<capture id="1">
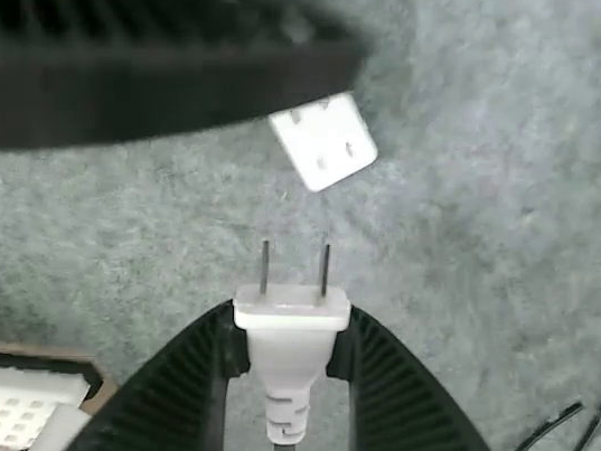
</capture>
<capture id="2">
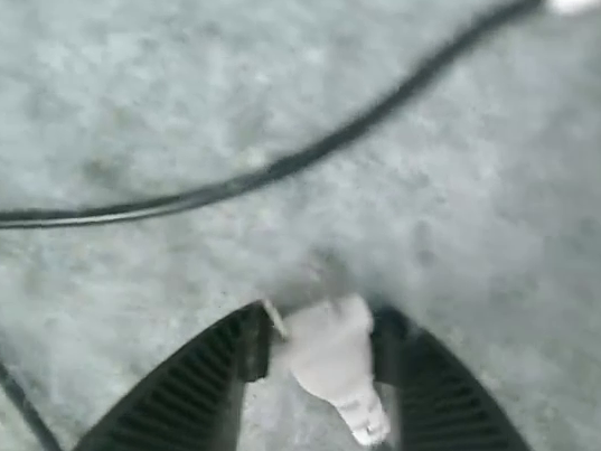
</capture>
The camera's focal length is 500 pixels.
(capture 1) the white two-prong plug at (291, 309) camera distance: 11.8 cm
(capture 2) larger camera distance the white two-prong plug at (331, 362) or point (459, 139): the white two-prong plug at (331, 362)
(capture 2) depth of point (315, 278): 12.0 cm
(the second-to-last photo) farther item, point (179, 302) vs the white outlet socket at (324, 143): point (179, 302)
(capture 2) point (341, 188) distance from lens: 11.0 cm
